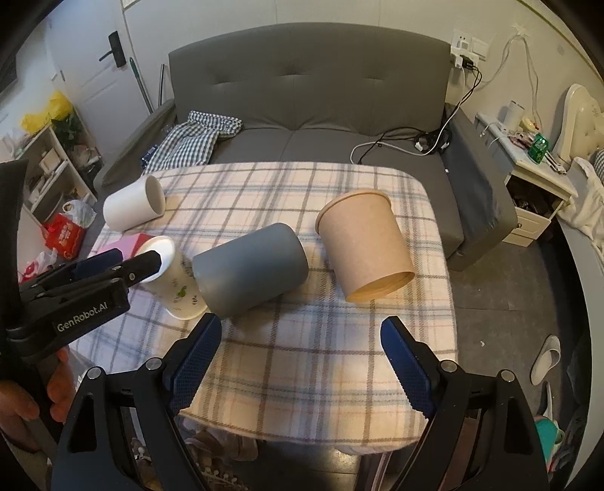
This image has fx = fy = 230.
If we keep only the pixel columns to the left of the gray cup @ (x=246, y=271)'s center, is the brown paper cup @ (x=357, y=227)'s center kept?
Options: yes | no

no

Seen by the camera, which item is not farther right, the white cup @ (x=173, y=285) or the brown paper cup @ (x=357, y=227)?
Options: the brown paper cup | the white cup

the white cup

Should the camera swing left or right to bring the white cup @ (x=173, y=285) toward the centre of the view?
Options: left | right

left

